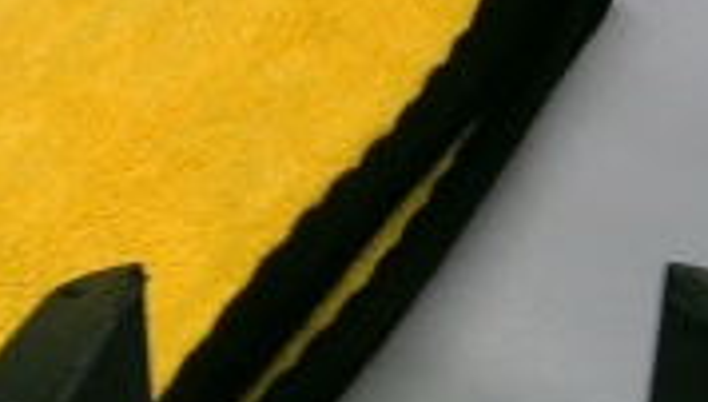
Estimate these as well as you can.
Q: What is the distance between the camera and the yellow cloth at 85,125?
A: 17.8 cm.
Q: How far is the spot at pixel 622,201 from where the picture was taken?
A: 16.1 cm.
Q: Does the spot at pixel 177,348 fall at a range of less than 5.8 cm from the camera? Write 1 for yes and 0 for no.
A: 0
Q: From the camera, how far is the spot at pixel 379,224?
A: 15.6 cm.
